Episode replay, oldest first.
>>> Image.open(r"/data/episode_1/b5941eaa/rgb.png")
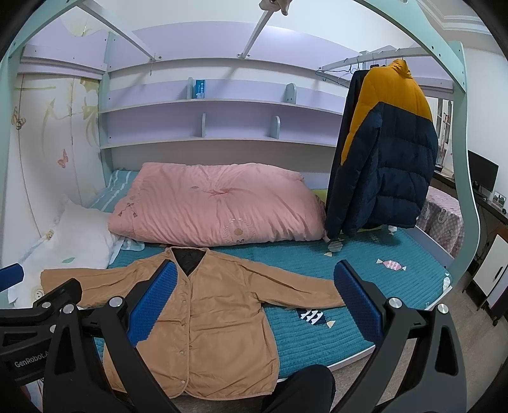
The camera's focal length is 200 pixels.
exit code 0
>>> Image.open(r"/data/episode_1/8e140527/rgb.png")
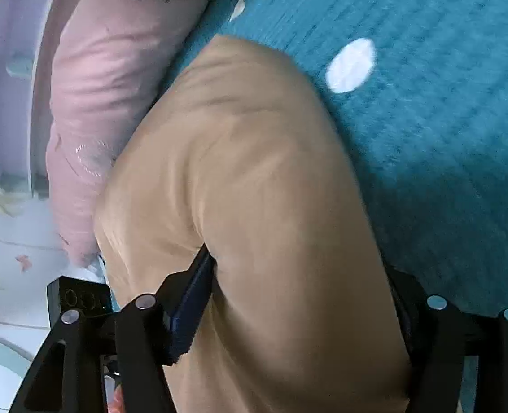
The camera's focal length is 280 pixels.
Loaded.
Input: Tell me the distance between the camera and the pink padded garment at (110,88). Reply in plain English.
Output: The camera is 0.390 meters from the pink padded garment at (110,88).
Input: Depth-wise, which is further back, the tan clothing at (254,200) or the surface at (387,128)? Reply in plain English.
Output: The surface at (387,128) is the more distant one.
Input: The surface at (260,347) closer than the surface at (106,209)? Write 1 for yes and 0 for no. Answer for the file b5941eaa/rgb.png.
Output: 1
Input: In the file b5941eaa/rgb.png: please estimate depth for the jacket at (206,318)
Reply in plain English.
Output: It's roughly 0.511 meters from the lens.
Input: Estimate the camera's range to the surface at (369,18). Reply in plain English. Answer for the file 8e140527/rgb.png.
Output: The surface at (369,18) sits about 0.145 meters away.
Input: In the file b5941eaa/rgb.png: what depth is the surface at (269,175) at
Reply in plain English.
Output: Roughly 0.980 meters.
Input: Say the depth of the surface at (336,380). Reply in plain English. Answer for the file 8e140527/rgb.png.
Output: The depth is 0.068 meters.
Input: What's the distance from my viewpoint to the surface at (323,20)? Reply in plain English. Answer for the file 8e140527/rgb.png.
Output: Maybe 0.178 meters.
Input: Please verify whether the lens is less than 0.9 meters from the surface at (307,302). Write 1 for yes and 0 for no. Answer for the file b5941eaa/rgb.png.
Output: 1
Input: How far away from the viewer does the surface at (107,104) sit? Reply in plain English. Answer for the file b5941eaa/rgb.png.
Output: That's 0.966 meters.
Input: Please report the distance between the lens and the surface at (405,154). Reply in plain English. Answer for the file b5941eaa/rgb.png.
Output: That's 0.650 meters.
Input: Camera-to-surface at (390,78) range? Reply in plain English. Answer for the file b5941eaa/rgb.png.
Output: 0.491 meters or so.
